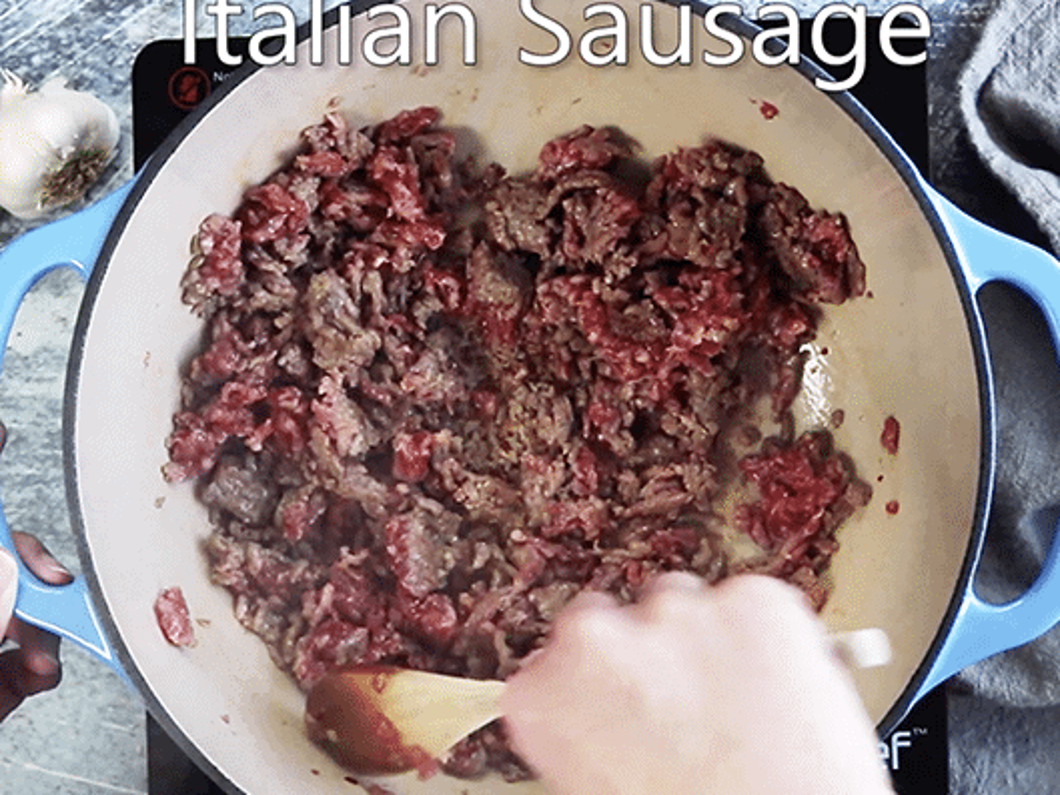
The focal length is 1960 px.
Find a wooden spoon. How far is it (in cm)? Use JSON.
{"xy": [447, 709], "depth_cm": 64.7}
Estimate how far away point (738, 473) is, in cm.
68.9
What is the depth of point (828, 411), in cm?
68.7
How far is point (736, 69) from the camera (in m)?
0.639
